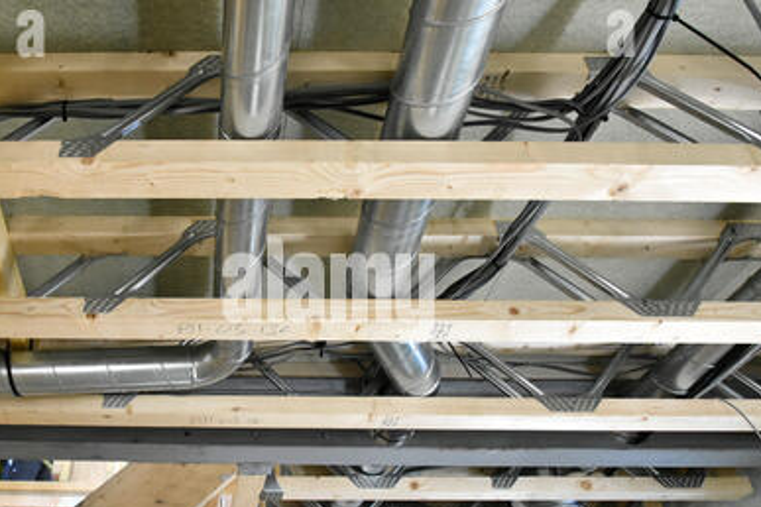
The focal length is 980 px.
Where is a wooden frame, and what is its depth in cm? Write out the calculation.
Location: (516, 492)
Edge pixels: (280, 488), (752, 488)
Size in pixels = 752 - 280 = 472 px
Actual size ~ 164.1 cm
Depth = focal length * actual size / size in pixels = 980 * 164.1 / 472 = 340.7 cm
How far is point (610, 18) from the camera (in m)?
2.180
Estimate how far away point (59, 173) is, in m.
2.016
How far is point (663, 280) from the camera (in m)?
2.818
